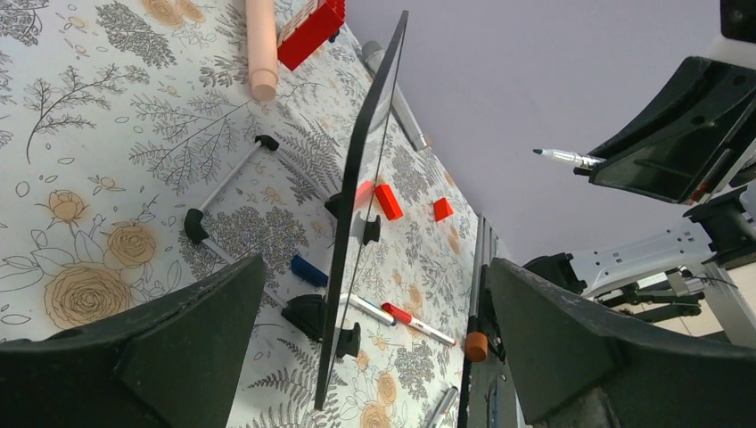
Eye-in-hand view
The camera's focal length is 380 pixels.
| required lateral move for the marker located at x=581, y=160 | right |
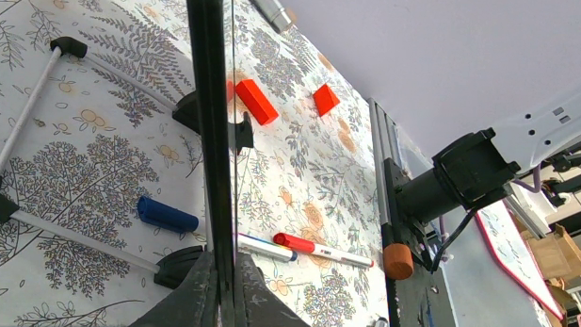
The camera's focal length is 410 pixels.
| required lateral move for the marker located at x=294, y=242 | right |
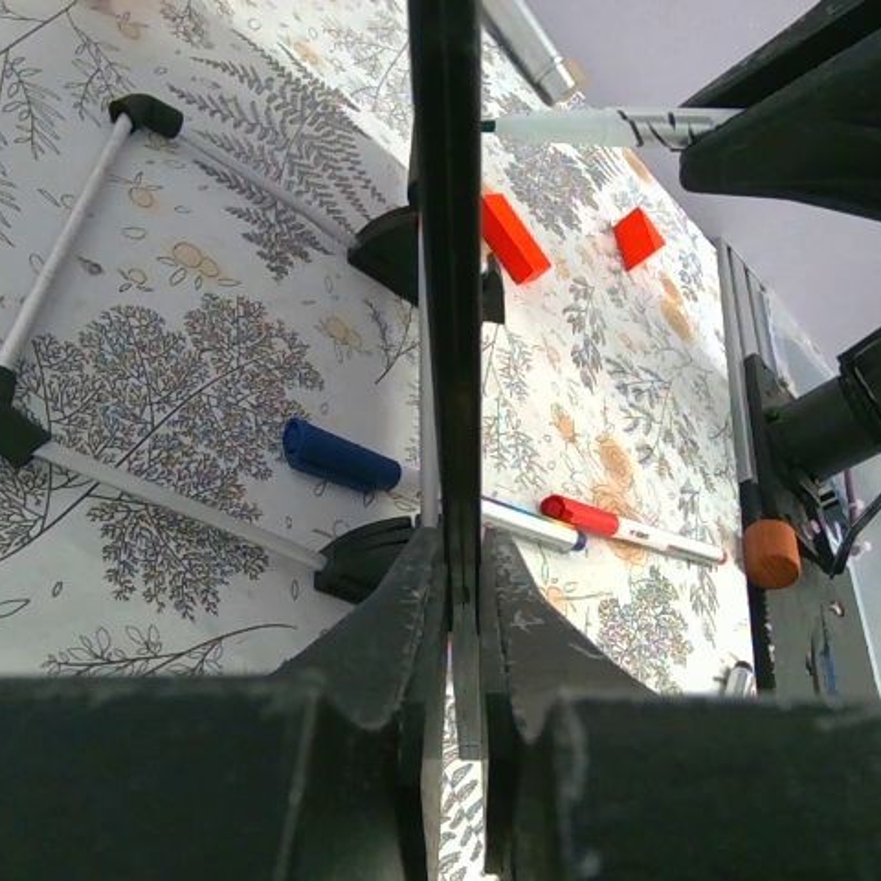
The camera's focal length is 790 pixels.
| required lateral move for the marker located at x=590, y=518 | right |
